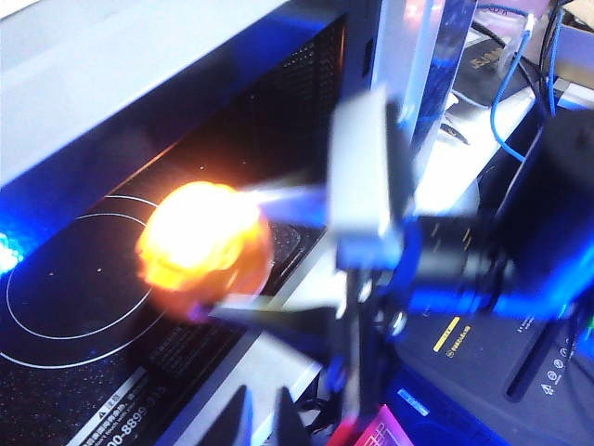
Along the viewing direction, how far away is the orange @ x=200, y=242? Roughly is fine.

22 centimeters

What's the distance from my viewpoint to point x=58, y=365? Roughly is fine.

30 centimeters

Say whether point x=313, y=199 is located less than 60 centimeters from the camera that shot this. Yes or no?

yes

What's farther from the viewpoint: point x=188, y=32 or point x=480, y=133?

point x=480, y=133

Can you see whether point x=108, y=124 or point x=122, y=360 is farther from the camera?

point x=122, y=360

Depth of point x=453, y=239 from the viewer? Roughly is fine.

22 centimeters

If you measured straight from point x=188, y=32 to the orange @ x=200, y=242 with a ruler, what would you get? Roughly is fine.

11 centimeters

